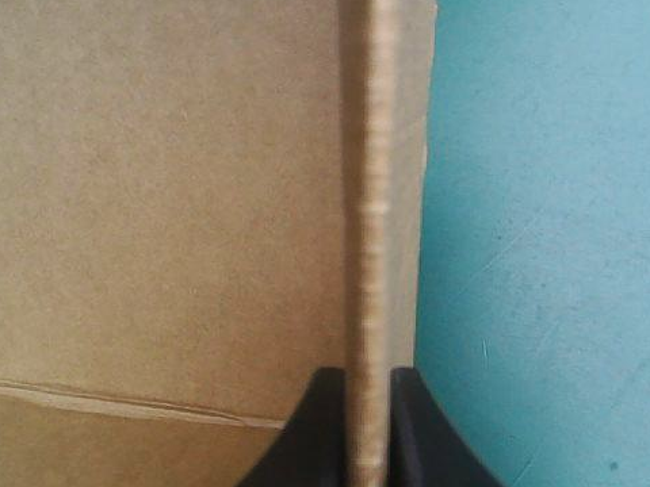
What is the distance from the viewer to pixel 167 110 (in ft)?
0.541

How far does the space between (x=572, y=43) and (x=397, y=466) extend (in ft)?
0.995

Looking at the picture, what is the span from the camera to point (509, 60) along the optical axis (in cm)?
34.2

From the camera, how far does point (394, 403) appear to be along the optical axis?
0.102 m

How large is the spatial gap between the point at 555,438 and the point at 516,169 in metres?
0.131

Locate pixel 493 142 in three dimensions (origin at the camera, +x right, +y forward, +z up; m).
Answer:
(0.086, 0.337, 0.051)

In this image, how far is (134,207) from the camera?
0.565 ft

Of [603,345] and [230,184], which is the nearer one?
[230,184]

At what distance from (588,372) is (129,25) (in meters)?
0.252

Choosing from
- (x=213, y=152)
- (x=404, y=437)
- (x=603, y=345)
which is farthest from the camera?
(x=603, y=345)

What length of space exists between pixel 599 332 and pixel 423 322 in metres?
0.083

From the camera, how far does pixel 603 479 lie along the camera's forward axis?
301 mm

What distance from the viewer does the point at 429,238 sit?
1.105 ft

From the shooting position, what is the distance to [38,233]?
17.8 centimetres

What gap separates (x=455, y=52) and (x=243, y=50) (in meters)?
0.218

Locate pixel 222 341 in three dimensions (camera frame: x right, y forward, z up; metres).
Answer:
(-0.027, 0.177, -0.026)

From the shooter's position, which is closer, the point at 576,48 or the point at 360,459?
the point at 360,459

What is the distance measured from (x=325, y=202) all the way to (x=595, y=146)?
213 mm

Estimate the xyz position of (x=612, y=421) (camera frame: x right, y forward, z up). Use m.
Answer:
(0.132, 0.304, -0.082)

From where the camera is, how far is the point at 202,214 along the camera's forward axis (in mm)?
170

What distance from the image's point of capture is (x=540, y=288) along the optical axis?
321mm

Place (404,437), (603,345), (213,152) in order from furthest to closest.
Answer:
(603,345) > (213,152) > (404,437)
